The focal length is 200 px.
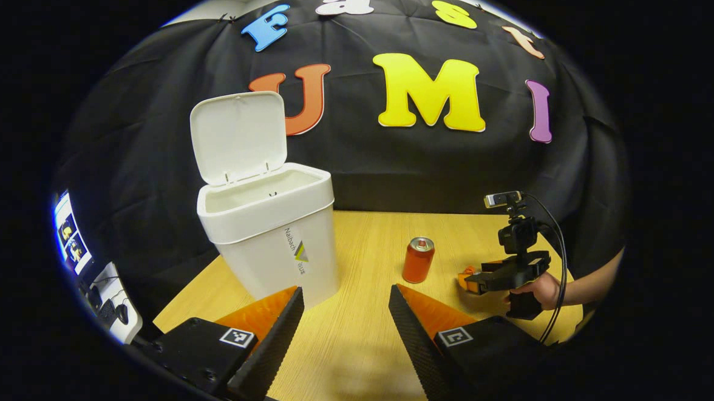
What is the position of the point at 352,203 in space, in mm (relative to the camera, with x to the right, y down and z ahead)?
(-16, 12, 706)

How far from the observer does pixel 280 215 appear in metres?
0.225

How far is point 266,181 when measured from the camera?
0.362m

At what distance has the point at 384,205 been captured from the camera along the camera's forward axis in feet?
2.286

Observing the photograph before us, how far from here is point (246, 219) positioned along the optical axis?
7.72 inches

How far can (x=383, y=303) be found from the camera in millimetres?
341

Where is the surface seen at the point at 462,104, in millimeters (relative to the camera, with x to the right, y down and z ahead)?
(317, -331, 456)

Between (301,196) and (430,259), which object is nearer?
(301,196)

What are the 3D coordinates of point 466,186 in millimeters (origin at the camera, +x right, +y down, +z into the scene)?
(377, -59, 593)

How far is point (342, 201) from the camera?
70.0 centimetres

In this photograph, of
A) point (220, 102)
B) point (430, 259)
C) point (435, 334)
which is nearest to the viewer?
point (435, 334)

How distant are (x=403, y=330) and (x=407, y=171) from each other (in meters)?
0.551

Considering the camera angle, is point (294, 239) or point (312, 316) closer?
point (294, 239)

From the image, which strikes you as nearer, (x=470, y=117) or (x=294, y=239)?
(x=294, y=239)

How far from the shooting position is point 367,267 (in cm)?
45.6

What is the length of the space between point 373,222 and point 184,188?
0.778 meters

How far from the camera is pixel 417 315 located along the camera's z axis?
0.090 m

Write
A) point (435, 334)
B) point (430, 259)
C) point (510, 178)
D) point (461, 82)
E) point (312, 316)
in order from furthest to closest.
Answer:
1. point (510, 178)
2. point (461, 82)
3. point (430, 259)
4. point (312, 316)
5. point (435, 334)

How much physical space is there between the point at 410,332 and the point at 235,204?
37.6 centimetres

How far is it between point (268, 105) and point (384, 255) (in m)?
0.487

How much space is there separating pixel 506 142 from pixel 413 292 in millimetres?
650

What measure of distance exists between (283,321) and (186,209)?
32.76 inches

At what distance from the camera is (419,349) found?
0.217 ft
